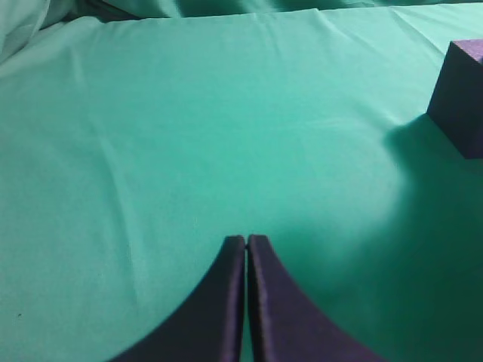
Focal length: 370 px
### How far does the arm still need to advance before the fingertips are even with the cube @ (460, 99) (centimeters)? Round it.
about 22 centimeters

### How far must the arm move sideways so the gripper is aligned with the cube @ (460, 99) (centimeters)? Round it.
right by 18 centimeters

